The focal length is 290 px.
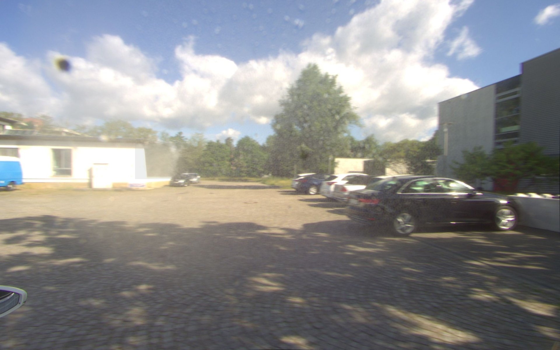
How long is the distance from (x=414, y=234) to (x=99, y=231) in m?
8.62

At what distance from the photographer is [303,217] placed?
10215mm

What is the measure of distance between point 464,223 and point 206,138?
2949 inches

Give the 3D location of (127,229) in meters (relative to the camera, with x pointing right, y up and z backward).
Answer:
(-4.64, -1.44, -8.70)

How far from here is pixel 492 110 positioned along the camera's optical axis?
21626mm

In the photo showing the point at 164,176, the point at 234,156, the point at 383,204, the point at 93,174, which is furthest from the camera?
the point at 234,156

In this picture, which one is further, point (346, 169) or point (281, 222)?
point (346, 169)

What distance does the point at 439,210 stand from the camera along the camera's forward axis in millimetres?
6920

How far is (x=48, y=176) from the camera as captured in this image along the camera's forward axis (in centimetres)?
2389

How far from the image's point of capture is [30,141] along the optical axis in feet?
77.5

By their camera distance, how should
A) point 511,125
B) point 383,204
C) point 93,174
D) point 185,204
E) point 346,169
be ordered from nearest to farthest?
1. point 383,204
2. point 185,204
3. point 511,125
4. point 93,174
5. point 346,169

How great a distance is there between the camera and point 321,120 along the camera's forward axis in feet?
84.4

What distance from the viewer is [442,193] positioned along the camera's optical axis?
7126 millimetres

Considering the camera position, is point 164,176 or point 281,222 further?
point 164,176

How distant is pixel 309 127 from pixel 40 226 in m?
22.3

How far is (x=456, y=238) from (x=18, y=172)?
27876mm

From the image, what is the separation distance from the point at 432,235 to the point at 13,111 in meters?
91.6

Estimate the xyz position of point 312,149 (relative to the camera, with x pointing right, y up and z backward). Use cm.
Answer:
(302, 274, -2656)

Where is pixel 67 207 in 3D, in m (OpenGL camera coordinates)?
(-9.41, -1.16, -12.68)

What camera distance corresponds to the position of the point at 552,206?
24.0 ft

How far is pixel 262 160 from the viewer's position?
75.3 m

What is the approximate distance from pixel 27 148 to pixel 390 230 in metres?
28.8

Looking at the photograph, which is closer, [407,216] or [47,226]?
[407,216]
